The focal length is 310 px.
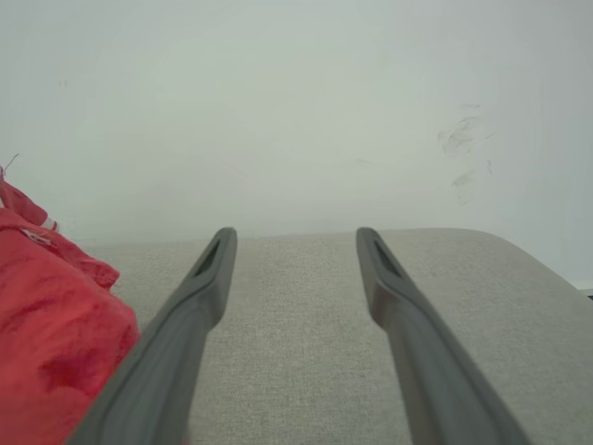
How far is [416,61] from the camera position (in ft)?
1.77

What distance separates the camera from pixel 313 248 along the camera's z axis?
0.43 metres

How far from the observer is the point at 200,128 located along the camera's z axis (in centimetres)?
57.0

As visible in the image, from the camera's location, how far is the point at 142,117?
559 millimetres

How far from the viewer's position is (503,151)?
60.9 centimetres

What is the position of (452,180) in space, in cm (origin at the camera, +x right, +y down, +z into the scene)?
(32.7, -8.9, 62.8)

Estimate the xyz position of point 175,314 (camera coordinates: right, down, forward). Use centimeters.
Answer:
(-3.0, 2.3, 7.4)

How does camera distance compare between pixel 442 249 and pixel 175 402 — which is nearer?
pixel 175 402

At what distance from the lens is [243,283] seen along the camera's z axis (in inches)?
13.67

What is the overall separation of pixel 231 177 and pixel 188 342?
563 millimetres

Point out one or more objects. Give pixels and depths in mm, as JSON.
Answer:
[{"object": "pale wall", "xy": [294, 93], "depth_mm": 551}, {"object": "garment", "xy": [10, 322], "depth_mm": 155}]

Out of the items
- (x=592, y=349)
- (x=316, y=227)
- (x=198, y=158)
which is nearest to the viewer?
(x=592, y=349)

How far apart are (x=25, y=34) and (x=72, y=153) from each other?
21.7cm

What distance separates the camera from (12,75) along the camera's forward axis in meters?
0.52

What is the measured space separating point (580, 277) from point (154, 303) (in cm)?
97.3

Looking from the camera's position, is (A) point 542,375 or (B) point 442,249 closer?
(A) point 542,375

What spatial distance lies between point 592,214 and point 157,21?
99.5 cm

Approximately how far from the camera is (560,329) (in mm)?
281
